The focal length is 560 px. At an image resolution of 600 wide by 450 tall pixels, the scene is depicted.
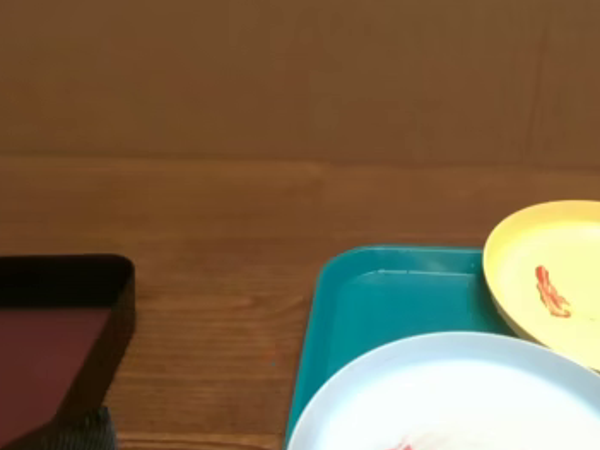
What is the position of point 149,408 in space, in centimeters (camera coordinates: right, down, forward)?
(-8.3, 10.3, 32.5)

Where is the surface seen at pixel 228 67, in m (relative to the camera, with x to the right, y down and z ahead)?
(-0.072, -0.165, 0.605)

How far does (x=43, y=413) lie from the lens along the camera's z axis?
322 millimetres

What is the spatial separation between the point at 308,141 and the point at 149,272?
25.6 cm

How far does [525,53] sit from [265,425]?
44.8 cm

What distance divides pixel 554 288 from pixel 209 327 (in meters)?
0.24

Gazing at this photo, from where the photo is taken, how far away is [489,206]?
0.51 meters

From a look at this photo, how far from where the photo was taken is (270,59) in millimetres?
593

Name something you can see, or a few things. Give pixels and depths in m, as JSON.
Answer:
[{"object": "cardboard wall", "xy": [352, 31], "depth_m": 0.566}, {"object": "light blue plate", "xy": [470, 449], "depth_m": 0.274}]

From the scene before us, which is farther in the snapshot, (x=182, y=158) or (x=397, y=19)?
(x=182, y=158)

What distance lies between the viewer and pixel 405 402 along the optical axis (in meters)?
0.30

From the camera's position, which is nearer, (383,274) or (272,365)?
(272,365)

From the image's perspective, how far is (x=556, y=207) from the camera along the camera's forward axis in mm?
422

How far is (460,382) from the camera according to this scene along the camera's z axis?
0.31 meters

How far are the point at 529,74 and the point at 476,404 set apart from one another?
39.0 centimetres

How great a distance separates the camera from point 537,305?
35.8 centimetres

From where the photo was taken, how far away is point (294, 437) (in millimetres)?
270
